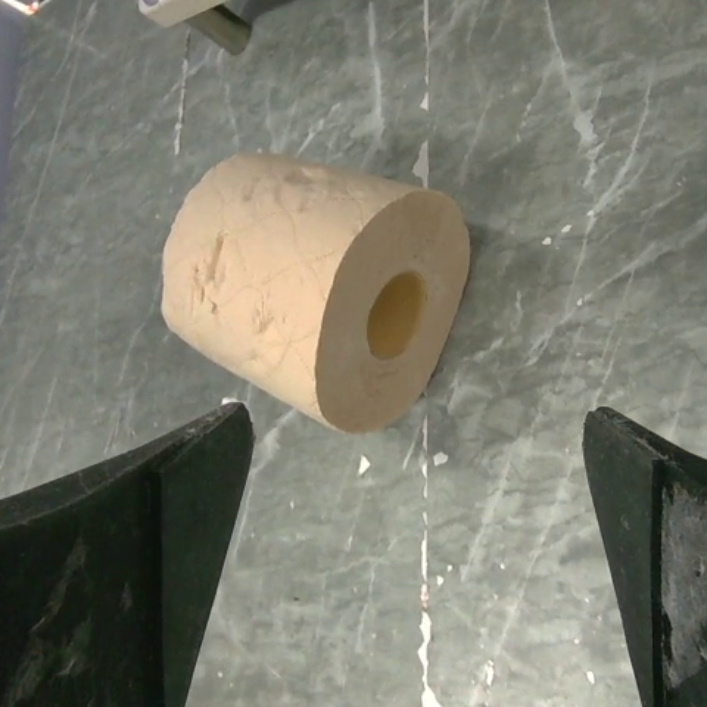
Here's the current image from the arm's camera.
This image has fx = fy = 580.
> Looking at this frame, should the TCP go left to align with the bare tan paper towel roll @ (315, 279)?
yes
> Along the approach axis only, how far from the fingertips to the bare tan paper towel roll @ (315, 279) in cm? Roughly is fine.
roughly 8 centimetres
